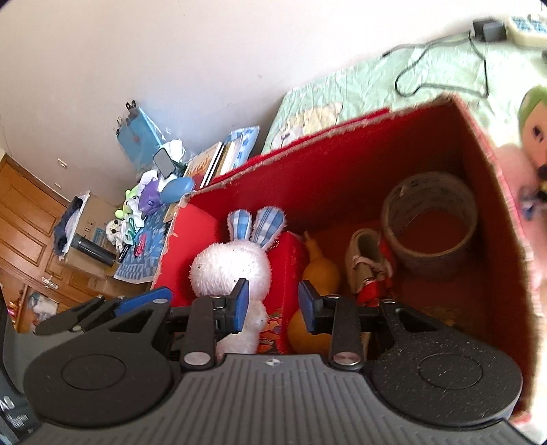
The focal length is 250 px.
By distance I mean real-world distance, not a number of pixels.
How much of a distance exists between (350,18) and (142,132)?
0.706 metres

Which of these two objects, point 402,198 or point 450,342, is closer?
point 450,342

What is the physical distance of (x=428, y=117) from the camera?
144 millimetres

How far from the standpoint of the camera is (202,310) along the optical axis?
0.083m

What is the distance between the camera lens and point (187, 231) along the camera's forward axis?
0.280 metres

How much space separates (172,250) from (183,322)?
19.1cm

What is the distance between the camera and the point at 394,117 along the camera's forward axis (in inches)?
6.06

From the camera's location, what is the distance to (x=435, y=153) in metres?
0.168

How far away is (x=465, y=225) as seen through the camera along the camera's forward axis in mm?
187

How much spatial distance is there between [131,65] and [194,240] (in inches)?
25.68

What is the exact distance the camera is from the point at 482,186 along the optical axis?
0.382ft

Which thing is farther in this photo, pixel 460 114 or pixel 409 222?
pixel 409 222

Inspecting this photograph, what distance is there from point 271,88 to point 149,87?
0.387 metres

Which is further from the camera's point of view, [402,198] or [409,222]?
[409,222]

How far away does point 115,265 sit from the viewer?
84.2 cm

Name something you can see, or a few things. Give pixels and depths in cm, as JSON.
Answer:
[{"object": "red packet", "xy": [291, 267], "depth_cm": 25.2}, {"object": "rabbit", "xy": [229, 267], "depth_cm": 21.0}, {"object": "gourd", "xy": [320, 270], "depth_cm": 23.4}, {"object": "box", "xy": [342, 171], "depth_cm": 21.2}]

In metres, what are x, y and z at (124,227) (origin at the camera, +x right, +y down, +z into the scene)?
(-0.527, 0.019, 0.792)

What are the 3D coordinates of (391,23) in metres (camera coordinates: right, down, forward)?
(0.235, -0.397, 0.355)
